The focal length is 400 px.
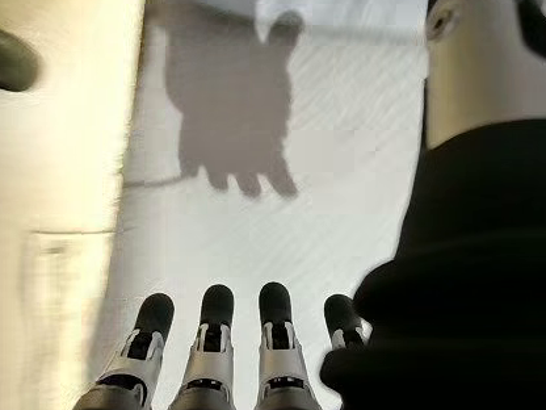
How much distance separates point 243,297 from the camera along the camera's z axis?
0.265m

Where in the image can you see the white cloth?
[381, 141]

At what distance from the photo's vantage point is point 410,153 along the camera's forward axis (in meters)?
0.199

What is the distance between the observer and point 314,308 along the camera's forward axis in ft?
0.833

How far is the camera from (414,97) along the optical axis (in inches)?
7.41
